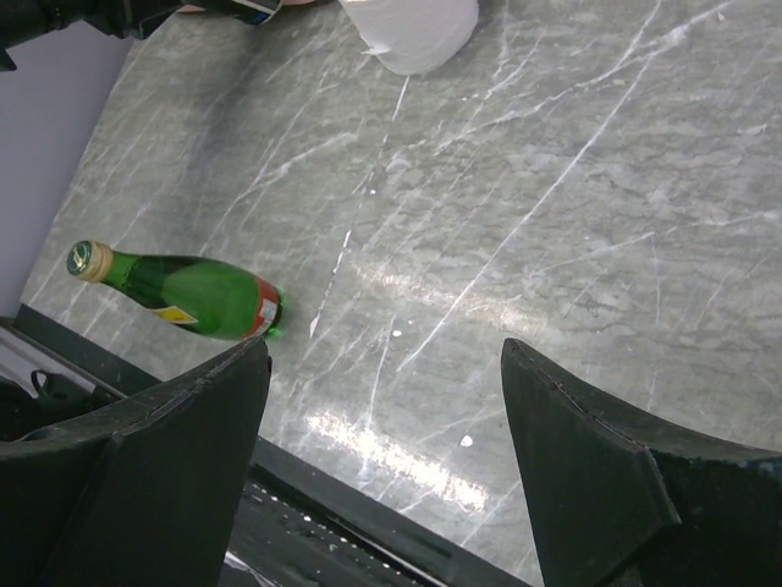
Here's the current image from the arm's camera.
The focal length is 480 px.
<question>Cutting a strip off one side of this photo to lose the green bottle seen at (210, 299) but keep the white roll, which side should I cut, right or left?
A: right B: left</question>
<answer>B</answer>
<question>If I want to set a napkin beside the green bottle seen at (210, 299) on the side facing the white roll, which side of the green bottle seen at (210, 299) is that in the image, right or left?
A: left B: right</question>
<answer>B</answer>
